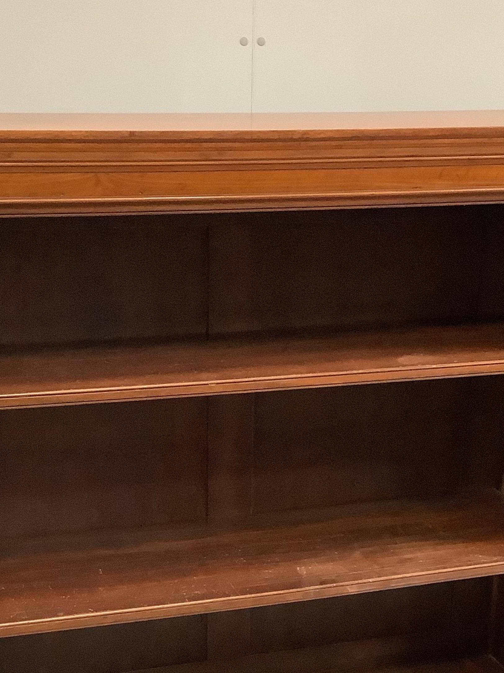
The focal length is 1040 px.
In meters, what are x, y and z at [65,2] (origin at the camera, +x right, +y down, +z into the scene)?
(-0.37, -0.66, 2.16)

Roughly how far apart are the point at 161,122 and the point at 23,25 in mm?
564

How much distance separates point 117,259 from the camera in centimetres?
199

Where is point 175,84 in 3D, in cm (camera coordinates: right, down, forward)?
(-16, -52, 222)

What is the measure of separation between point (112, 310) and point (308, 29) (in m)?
0.74

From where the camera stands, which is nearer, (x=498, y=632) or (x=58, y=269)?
(x=58, y=269)

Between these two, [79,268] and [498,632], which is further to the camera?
[498,632]

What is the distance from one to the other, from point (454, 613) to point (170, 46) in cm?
141

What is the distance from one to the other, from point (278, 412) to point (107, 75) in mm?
775

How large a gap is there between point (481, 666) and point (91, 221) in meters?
1.35

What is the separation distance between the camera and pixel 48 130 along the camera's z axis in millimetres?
1561

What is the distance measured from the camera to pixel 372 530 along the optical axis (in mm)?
2136

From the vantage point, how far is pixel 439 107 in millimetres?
2313

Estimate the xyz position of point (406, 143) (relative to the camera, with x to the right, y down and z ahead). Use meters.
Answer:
(0.25, -0.31, 1.71)

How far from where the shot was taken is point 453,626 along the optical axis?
240cm

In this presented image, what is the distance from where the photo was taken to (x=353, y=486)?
224 centimetres

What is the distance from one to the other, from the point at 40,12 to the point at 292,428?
0.98 metres

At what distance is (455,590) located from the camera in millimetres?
2371

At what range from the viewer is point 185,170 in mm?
1636

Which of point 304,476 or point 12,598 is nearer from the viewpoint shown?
point 12,598

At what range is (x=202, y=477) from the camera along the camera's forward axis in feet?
7.00
